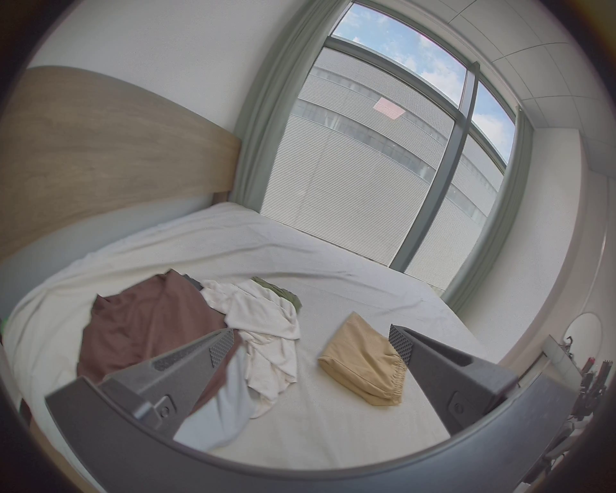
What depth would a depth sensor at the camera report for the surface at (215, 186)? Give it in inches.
36.4
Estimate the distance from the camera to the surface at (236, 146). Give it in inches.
39.0
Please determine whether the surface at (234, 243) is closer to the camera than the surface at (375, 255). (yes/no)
yes
